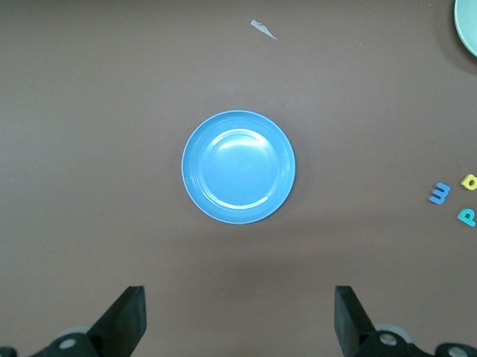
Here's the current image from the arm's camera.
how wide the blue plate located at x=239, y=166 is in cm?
20.0
